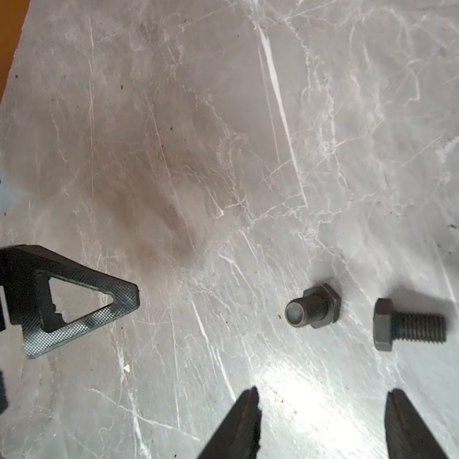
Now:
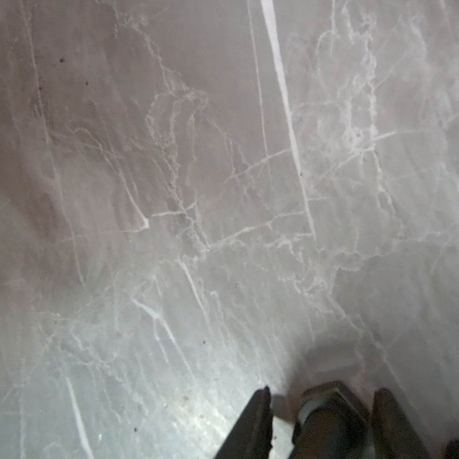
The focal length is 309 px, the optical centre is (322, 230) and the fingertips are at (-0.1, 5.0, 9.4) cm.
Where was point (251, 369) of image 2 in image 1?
[280, 283]
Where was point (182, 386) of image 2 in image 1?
[247, 296]
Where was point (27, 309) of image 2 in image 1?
[168, 267]
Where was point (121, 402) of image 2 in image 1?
[218, 309]
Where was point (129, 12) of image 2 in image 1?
[202, 94]
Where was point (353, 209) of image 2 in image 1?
[326, 188]
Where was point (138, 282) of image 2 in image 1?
[221, 245]
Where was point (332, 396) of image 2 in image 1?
[319, 288]
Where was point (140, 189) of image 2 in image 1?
[217, 194]
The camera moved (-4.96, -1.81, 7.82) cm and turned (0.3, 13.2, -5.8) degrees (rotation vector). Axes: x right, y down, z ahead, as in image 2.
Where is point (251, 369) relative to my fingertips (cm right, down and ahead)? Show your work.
Same point in image 1: (280, 283)
Lens distortion: small
Without the rotation = (280, 283) rotated by (-0.3, -13.2, 5.8) degrees = (198, 279)
Shift in y = 279 - 369 = -90 px
Pixels from centre = 279 - 230 = 49 px
Depth = (focal length × move down - pixels from centre × move ahead) / shift = (309 × (-1.81) - 49 × 7.82) / (-90) = (-559.29 - 383.18) / (-90) = -942.47 / (-90) = 10.5 cm
Right of the camera ≈ -2.4 cm
Down from the camera ≈ 4.4 cm
Offset = (right, down, depth) - fingertips = (-2.4, 4.4, 10.5) - (-0.1, 5.0, 9.4) = (-2.3, -0.6, 1.1) cm
Would closing now pinch that exact spot? maybe
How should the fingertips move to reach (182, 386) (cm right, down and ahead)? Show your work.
Same point in image 1: (247, 296)
Lens distortion: small
Without the rotation = (247, 296) rotated by (-0.3, -13.2, 5.8) degrees = (158, 291)
Shift in y = 291 - 386 = -95 px
Pixels from centre = 291 - 230 = 61 px
Depth = (focal length × move down - pixels from centre × move ahead) / shift = (309 × (-1.81) - 61 × 7.82) / (-95) = (-559.29 - 477.02) / (-95) = -1036.31 / (-95) = 10.9 cm
Right of the camera ≈ -4.9 cm
Down from the camera ≈ 5.2 cm
Offset = (right, down, depth) - fingertips = (-4.9, 5.2, 10.9) - (-0.1, 5.0, 9.4) = (-4.8, 0.2, 1.5) cm
Would closing now pinch that exact spot? maybe
